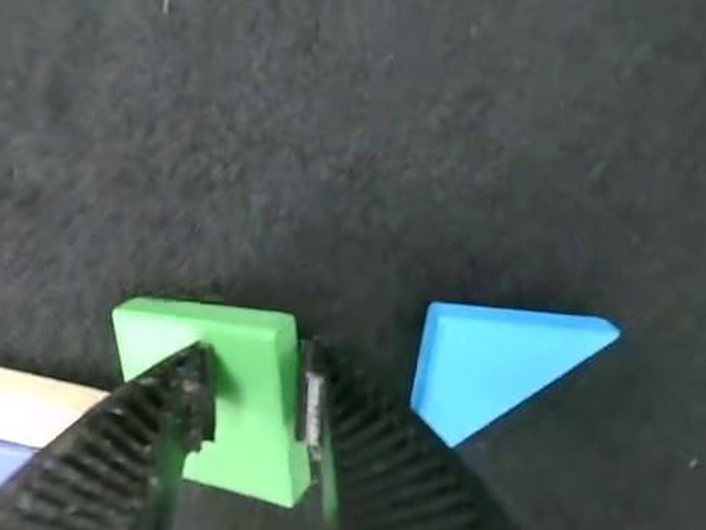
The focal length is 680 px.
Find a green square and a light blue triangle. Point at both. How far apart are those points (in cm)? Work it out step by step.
Green square: pixel (253, 458), depth ≈ 13.0 cm
Light blue triangle: pixel (488, 357), depth ≈ 12.8 cm
Offset across the image ≈ 4.8 cm
Depth offset = 13.0 − 12.8 = 0.2 cm
Total distance = √(offset across the image² + depth offset²) = √(4.8² + 0.2²) = 4.8 cm
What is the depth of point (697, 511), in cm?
15.1
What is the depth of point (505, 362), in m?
0.13
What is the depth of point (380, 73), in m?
0.12
